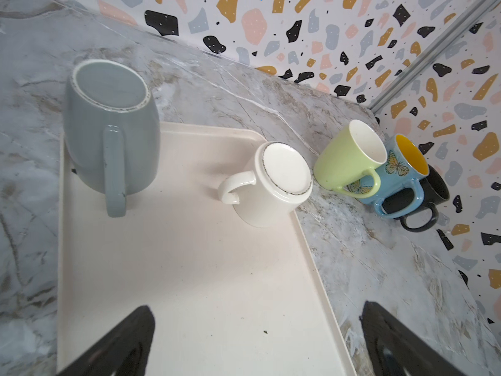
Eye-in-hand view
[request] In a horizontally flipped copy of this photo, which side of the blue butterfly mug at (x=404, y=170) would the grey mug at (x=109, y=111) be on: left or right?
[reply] Right
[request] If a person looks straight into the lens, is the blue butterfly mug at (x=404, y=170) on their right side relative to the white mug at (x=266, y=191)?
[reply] No
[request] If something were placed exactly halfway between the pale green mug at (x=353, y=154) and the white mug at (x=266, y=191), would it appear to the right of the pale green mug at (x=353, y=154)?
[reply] No
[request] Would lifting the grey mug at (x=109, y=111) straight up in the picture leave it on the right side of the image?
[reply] No
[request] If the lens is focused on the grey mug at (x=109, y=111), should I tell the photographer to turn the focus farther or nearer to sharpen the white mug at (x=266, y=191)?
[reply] Farther
